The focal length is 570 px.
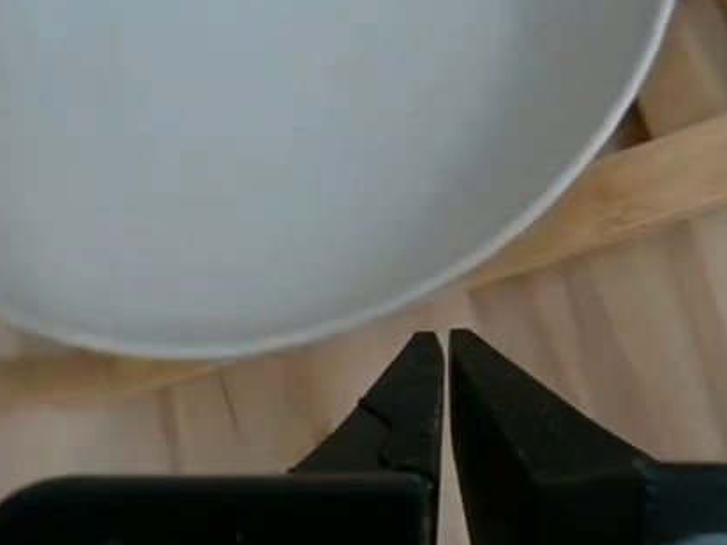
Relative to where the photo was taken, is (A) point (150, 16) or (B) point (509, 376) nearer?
(B) point (509, 376)

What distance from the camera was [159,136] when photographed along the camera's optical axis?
16.2 cm

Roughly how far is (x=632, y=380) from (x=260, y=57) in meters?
0.125

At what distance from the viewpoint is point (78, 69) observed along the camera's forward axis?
16.9 centimetres

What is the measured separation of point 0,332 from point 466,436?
0.527 ft

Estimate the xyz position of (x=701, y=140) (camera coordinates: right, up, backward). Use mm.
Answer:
(70, 27, -115)

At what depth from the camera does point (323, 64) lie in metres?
0.152

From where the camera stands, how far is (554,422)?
70 millimetres

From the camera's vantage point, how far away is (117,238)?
15.3cm

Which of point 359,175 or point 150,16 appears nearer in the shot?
point 359,175

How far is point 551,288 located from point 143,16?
0.138 metres

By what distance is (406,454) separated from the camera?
0.063m

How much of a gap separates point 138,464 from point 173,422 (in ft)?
0.049

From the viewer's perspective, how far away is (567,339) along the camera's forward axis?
131mm

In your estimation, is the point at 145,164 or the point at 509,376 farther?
the point at 145,164

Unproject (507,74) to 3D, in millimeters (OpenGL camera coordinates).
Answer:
(35, 47, -135)

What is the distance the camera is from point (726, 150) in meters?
0.113

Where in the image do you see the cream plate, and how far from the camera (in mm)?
(237, 115), 157 mm
